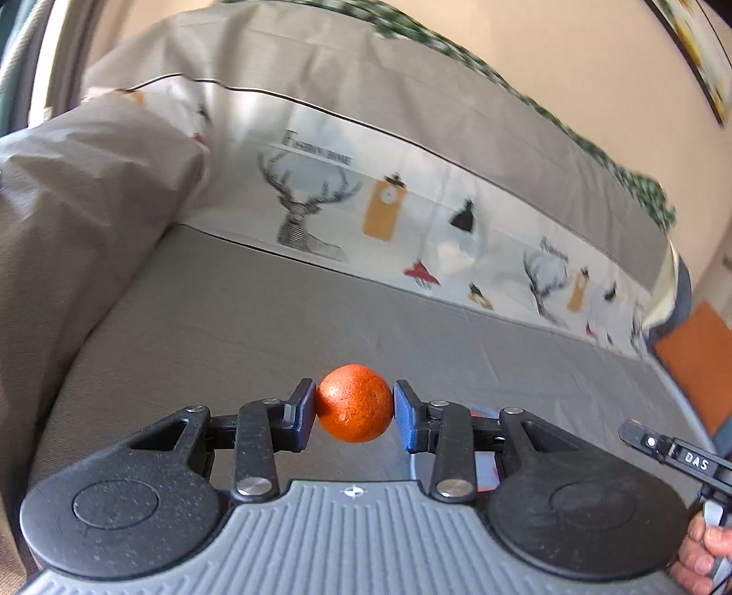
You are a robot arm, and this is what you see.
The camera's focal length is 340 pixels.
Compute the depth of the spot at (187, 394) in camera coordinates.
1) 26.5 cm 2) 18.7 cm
1) 26.5 cm
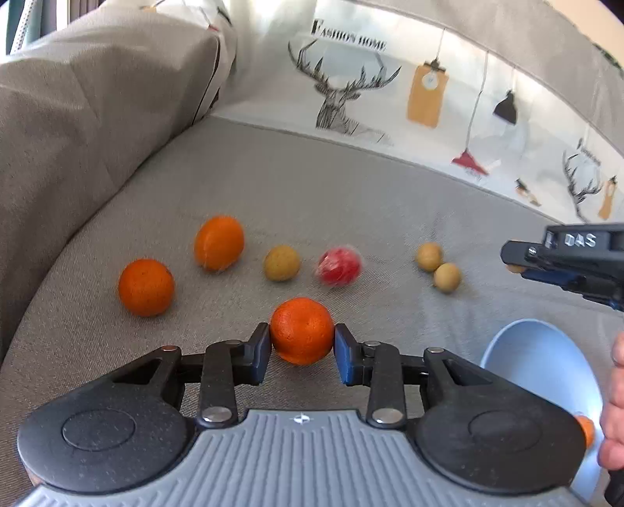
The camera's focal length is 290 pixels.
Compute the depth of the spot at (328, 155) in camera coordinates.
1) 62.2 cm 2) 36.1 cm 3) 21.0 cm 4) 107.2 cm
2) 36.1 cm
